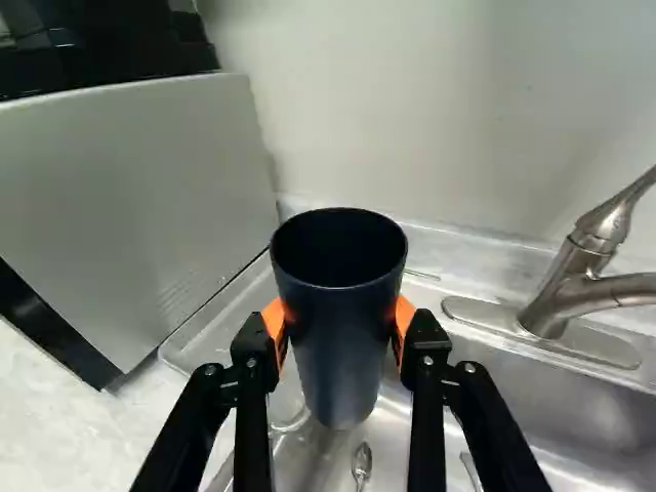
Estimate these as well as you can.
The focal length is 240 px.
<question>What depth does the camera see the point at 524,332 at?</question>
<answer>35.2 centimetres, roughly.</answer>
<question>Depth comparison between the point at 538,180 and the point at 85,364: which is farther?</question>
<answer>The point at 538,180 is the more distant one.</answer>
<question>Need to know if the point at 542,261 is further from the camera than the point at 152,436.</question>
<answer>yes</answer>
<question>Estimate depth: the point at 591,260.</question>
<answer>It's roughly 26.6 centimetres from the lens.</answer>
<question>Let me know the depth of the point at 525,432.</question>
<answer>That's 40.1 centimetres.</answer>
